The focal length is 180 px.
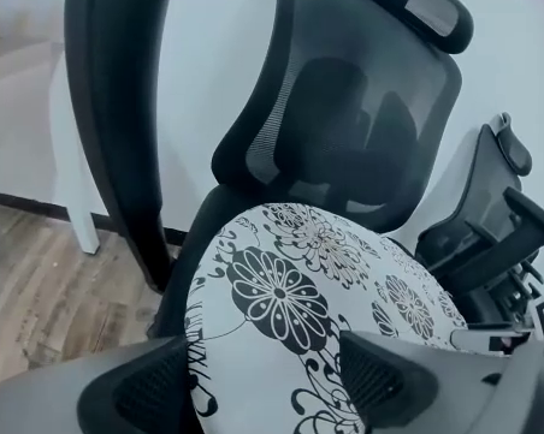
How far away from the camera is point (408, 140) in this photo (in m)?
0.344

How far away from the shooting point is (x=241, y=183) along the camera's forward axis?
0.341 m

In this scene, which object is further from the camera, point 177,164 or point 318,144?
point 177,164

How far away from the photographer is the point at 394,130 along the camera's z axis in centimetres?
33.3

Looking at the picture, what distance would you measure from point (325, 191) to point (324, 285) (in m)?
0.266

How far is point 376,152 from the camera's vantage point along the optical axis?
34.6cm

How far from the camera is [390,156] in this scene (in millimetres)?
353

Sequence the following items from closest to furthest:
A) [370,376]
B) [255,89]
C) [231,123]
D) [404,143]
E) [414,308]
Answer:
[370,376]
[414,308]
[255,89]
[404,143]
[231,123]

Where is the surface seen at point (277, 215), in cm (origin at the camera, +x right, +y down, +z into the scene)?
(0.6, -0.2, 20.9)

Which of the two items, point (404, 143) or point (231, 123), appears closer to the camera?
point (404, 143)

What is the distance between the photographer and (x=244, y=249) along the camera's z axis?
0.454 ft

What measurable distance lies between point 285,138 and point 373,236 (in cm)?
22.6

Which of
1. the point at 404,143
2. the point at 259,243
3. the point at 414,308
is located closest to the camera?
the point at 259,243

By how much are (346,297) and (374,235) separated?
0.648ft

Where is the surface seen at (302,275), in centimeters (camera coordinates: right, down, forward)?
(2.6, 4.9, 14.5)

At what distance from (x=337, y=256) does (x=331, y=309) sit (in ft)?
0.254

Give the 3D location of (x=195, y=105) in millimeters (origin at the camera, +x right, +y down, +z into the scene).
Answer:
(-188, -290, 417)

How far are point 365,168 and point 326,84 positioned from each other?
0.584 ft

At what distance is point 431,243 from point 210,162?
86.2 cm

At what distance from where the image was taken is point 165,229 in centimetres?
62.0

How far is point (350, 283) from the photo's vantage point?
16.9cm

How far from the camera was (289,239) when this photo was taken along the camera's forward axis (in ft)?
0.591

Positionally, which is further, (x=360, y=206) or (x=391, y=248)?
(x=360, y=206)
